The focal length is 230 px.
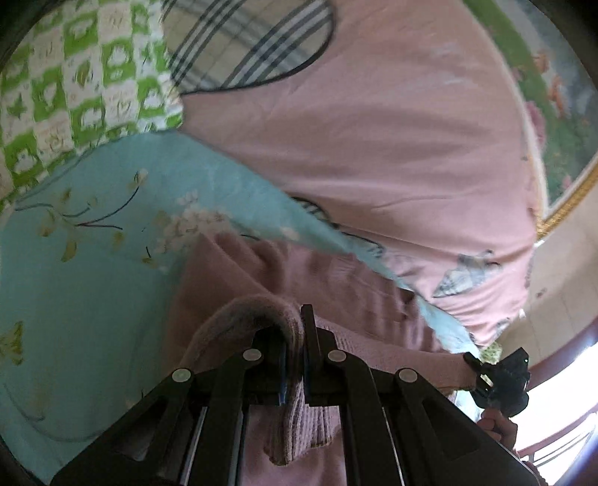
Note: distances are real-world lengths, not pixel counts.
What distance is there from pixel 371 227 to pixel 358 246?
3.5cm

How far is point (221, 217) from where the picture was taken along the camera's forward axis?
21.4 centimetres

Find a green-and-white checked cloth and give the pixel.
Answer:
(75, 86)

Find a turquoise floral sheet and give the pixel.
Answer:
(75, 269)

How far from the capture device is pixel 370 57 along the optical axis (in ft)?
0.433

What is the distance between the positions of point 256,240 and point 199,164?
4.16 inches

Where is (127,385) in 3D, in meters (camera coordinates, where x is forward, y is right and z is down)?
(0.108, -0.119, 0.098)

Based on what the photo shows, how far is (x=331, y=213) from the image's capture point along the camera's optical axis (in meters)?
0.313

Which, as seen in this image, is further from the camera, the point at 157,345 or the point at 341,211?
the point at 341,211

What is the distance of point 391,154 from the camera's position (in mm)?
232

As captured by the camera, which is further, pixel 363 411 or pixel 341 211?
pixel 341 211

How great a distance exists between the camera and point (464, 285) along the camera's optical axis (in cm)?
45.4

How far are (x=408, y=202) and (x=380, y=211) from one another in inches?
1.66

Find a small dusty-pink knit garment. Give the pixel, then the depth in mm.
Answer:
(336, 283), 255 mm

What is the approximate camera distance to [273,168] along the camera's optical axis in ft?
0.908

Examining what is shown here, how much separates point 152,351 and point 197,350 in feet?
0.212

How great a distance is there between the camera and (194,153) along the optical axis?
0.723ft

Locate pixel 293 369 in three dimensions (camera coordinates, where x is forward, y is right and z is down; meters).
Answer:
(0.091, -0.001, 0.053)

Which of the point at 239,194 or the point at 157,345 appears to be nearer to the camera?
the point at 157,345

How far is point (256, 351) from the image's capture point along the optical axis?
0.082 metres
